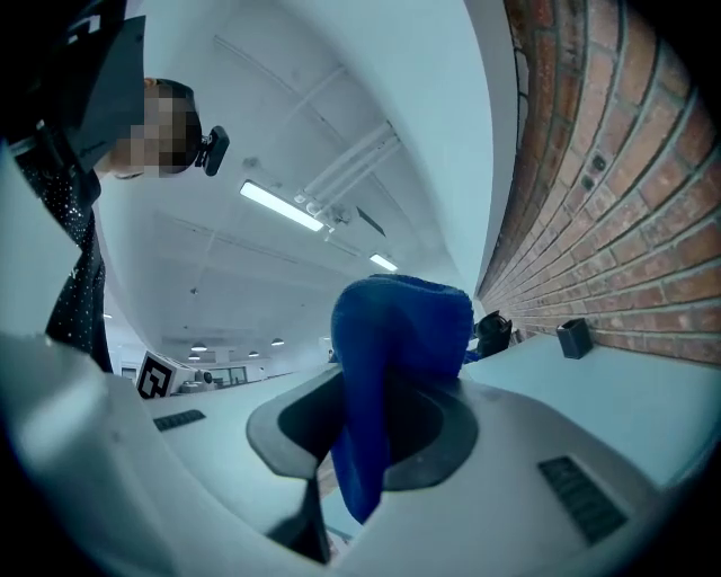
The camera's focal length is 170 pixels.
The camera is separated from the cloth at (366, 366) by 9 centimeters.
From the cloth at (366, 366) to point (477, 264) it is 182 centimeters.
From the viewpoint of this photo, point (477, 264) is 150 centimeters away.
The z-distance from the camera to point (372, 133) is 135 centimeters.
